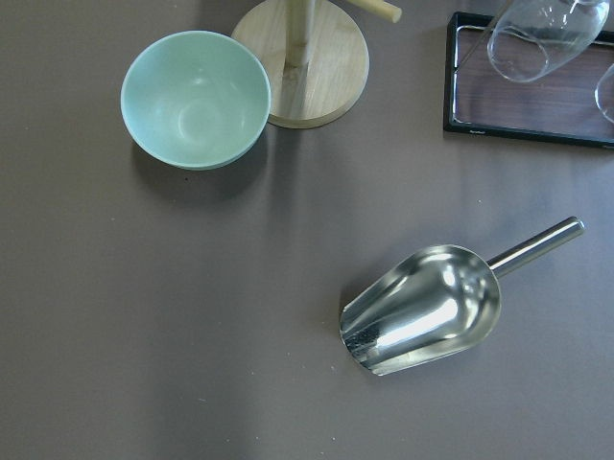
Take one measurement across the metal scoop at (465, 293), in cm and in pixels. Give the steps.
Real size ≈ 8.9 cm
Edges: (448, 244), (482, 337)
Size in pixels = √((482 − 448)² + (337 − 244)²) = 99 px
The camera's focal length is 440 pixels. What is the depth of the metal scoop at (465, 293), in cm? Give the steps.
Depth = focal length × real size ÷ size in pixels = 440 × 8.9 ÷ 99 = 39.6 cm
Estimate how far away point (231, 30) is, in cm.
48.2
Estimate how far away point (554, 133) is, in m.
0.467
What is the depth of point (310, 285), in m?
0.437
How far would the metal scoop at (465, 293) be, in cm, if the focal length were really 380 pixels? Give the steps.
Depth = focal length × real size ÷ size in pixels = 380 × 8.9 ÷ 99 = 34.2 cm
